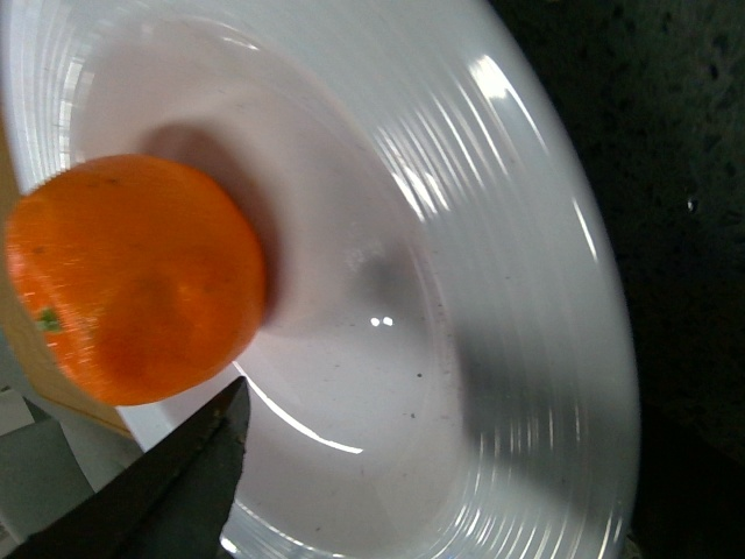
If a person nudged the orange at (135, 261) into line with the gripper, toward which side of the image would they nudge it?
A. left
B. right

B

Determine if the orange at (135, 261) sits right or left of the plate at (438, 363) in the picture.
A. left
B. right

A

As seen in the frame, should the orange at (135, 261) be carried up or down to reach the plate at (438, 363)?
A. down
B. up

A

